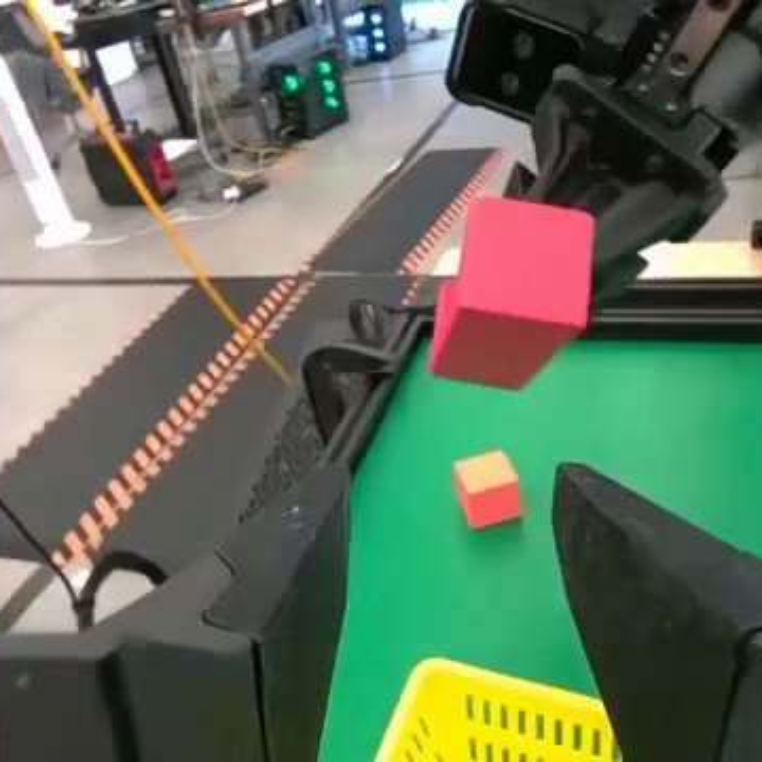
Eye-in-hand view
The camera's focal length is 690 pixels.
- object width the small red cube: 0.04 meters
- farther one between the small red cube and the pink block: the small red cube
